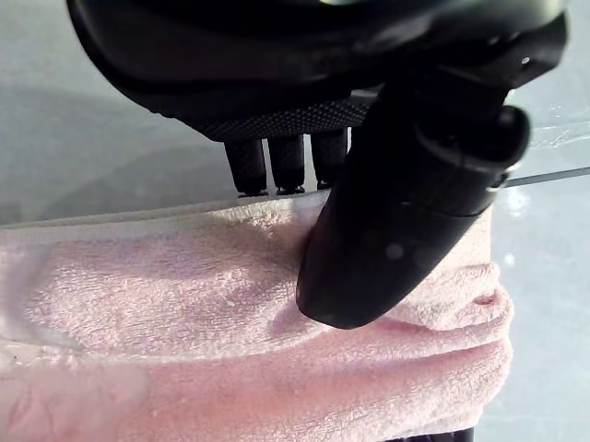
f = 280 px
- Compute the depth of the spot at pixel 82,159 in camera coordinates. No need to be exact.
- Depth: 20cm.
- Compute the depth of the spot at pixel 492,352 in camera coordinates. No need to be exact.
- Depth: 15cm.
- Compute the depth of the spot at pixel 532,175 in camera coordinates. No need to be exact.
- Depth: 23cm.
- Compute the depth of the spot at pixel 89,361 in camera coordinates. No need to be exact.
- Depth: 14cm.
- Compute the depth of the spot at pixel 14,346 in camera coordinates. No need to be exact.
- Depth: 13cm.
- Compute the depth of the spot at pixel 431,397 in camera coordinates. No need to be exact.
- Depth: 14cm.
